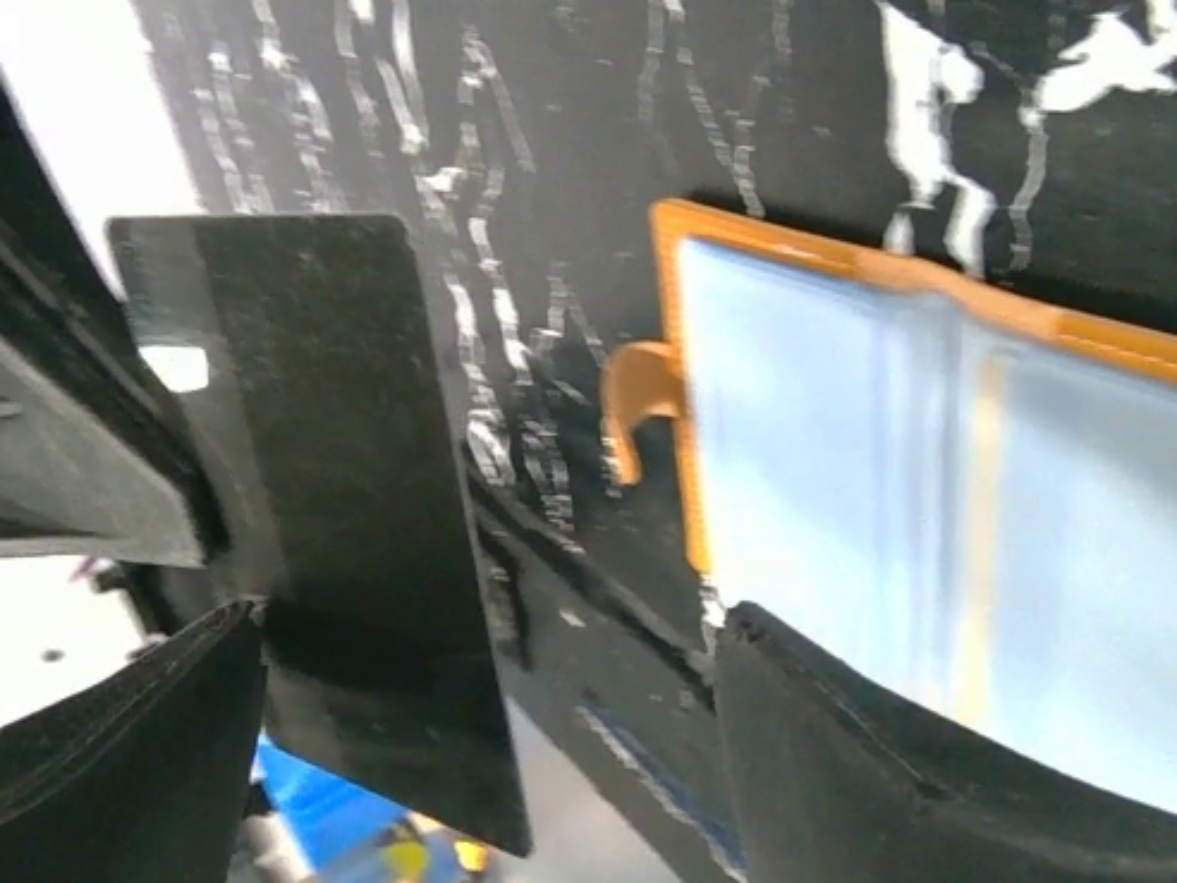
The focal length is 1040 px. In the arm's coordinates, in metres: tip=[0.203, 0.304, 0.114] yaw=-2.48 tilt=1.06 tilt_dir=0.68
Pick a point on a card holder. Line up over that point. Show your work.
Card holder: at (1135, 539)
Where the gripper would land: (486, 617)
Error right in the image ≈ 0.038 m
Error up in the image ≈ 0.002 m
Image right, in the arm's axes = (cos(yaw), sin(yaw)) = (cos(-2.48), sin(-2.48)) = (-0.789, -0.614)
Image up, in the arm's axes = (-sin(yaw), cos(yaw)) = (0.614, -0.789)
Move = error right * image right + error up * image up = 0.038 * (-0.789, -0.614) + 0.002 * (0.614, -0.789) = (-0.029, -0.025) m
Goal = tip + move = (0.203, 0.304) + (-0.029, -0.025) = (0.174, 0.279) m
Length of the move = sqrt((-0.029)^2 + (-0.025)^2) = 0.038 m
Lined up already (within 0.02 m)? 0.038 >= 0.02, so no
